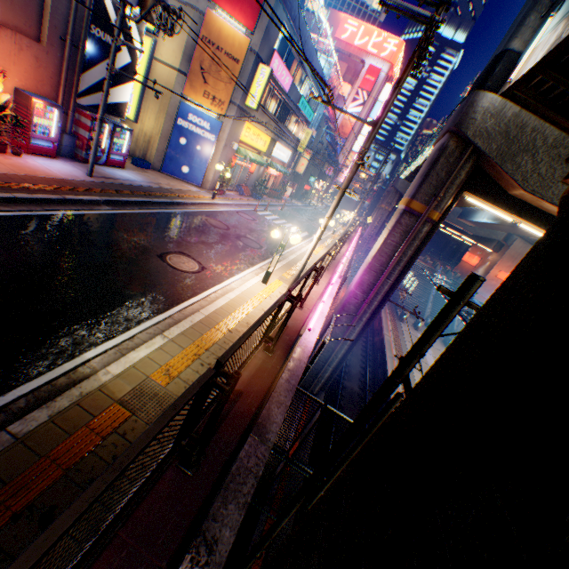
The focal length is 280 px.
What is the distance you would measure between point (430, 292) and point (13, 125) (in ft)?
150

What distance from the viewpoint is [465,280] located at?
3963mm

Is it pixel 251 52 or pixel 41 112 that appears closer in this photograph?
pixel 41 112

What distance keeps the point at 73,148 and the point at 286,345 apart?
45.7 ft

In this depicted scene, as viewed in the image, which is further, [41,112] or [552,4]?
[41,112]

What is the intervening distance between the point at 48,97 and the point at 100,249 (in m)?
8.42

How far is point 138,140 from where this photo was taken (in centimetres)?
1789

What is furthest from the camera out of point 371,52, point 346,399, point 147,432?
point 371,52

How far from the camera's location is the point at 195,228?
13.1 metres

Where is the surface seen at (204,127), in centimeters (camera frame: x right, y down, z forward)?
(-501, -989, 1792)

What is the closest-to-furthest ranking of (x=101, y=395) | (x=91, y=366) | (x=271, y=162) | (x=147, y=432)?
(x=147, y=432)
(x=101, y=395)
(x=91, y=366)
(x=271, y=162)

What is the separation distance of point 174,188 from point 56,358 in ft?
45.8

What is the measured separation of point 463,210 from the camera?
124 feet

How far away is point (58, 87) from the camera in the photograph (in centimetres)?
1146

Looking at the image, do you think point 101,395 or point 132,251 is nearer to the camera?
point 101,395

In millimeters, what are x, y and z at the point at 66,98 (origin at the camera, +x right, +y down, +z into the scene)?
(-9134, -7795, 11906)

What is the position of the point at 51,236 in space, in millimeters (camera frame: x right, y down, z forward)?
(-6156, -1278, 7504)

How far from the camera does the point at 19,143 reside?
10.9 meters

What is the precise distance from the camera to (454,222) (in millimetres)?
39219

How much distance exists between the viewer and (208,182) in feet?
65.6

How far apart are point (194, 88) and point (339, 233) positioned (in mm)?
20546

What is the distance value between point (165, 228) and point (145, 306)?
5566 mm

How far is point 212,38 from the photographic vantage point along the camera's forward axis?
15.8 m
